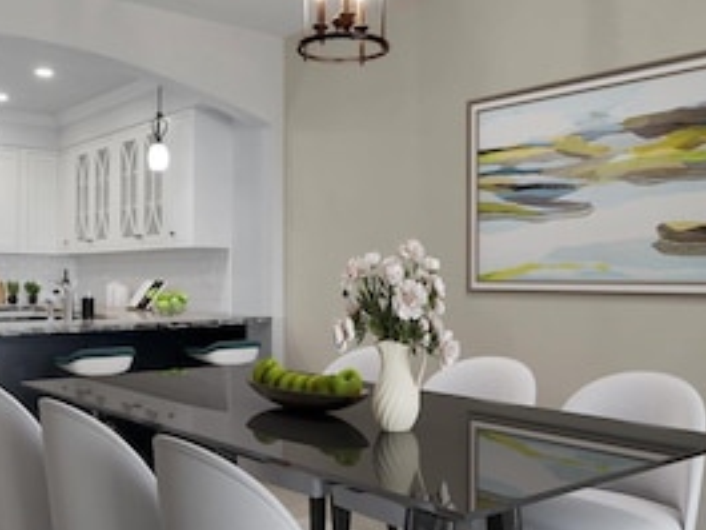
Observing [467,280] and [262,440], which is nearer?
[262,440]

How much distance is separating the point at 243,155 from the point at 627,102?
287 cm

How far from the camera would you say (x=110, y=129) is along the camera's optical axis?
21.5 ft

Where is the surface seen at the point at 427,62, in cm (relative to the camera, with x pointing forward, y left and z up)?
(440, -37, 103)

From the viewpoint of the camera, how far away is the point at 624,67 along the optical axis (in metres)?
3.59

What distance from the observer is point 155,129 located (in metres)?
5.67

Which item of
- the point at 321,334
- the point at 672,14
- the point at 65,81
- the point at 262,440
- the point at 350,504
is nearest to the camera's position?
the point at 262,440

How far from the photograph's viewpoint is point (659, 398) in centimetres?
267

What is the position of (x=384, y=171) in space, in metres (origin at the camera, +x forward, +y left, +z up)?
(4.63, -0.16, 0.50)

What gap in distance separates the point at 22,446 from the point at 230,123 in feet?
12.7

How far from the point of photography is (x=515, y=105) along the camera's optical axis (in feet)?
13.0

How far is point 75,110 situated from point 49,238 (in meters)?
1.19

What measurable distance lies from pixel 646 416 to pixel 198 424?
1358mm

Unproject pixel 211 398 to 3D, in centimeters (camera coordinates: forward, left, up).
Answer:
(278, 47, -44)

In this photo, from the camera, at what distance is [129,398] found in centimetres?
273

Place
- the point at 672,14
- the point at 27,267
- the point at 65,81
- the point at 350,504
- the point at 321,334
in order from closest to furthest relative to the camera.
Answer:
the point at 350,504 < the point at 672,14 < the point at 321,334 < the point at 65,81 < the point at 27,267

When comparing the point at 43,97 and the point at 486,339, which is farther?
the point at 43,97

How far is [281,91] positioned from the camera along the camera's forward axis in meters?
5.33

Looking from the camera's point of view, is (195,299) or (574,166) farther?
(195,299)

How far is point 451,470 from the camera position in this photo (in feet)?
6.05

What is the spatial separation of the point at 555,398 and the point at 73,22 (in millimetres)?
3040

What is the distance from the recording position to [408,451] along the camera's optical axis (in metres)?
2.02

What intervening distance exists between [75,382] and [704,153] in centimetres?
252
